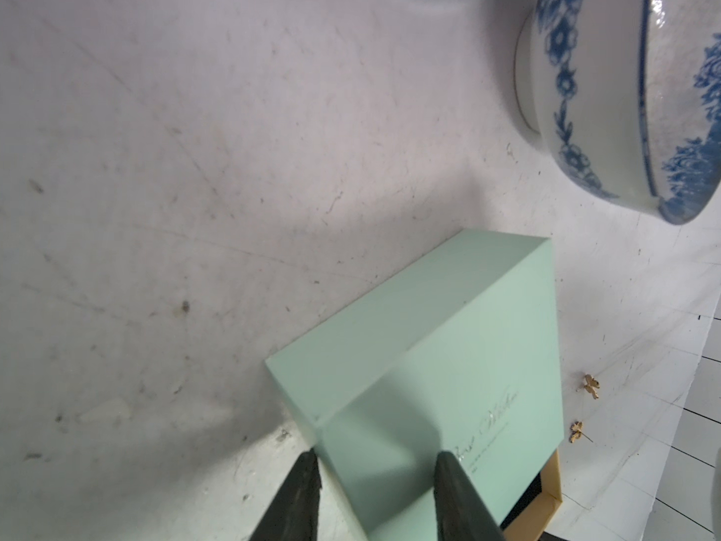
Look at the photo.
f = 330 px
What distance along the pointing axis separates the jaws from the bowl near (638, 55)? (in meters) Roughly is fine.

0.03

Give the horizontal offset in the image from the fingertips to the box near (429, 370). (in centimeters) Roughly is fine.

right by 2

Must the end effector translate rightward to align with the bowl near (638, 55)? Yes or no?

Yes

